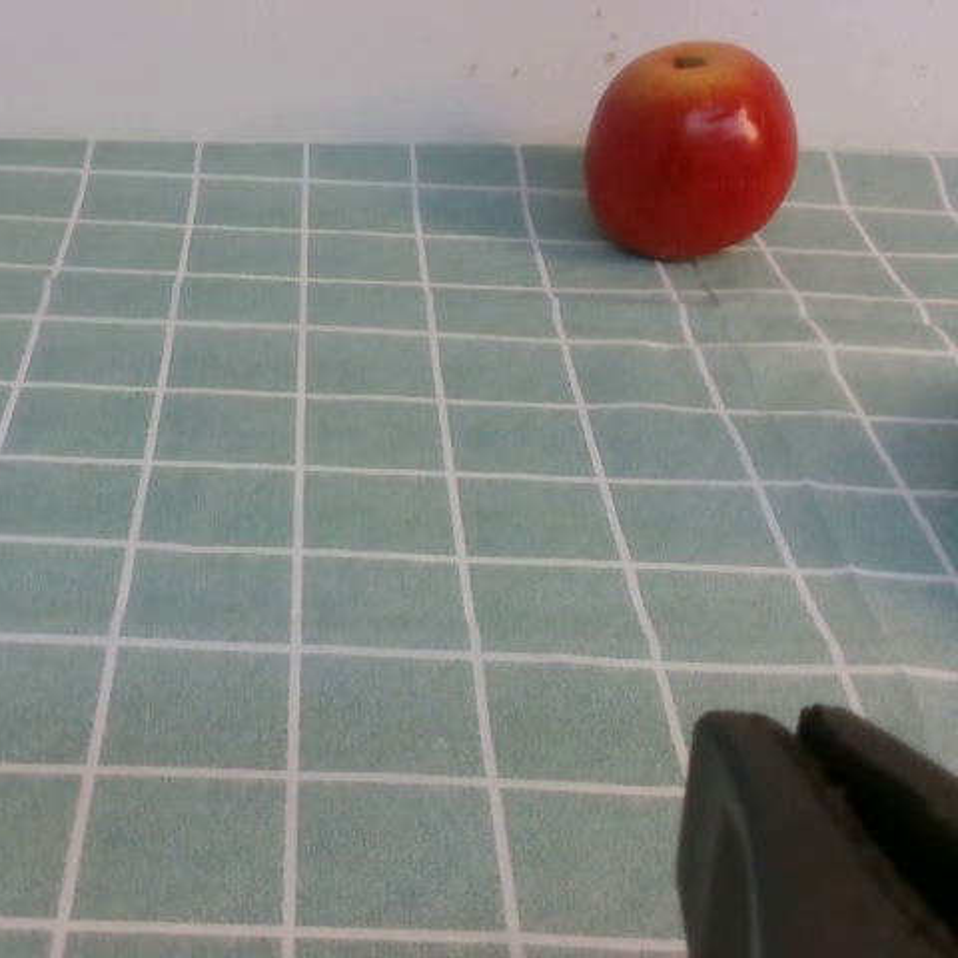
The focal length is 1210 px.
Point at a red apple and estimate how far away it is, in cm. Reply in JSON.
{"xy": [693, 138], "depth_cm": 47.9}
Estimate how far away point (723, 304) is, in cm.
49.0
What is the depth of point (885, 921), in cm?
7.9
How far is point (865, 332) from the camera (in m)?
0.47
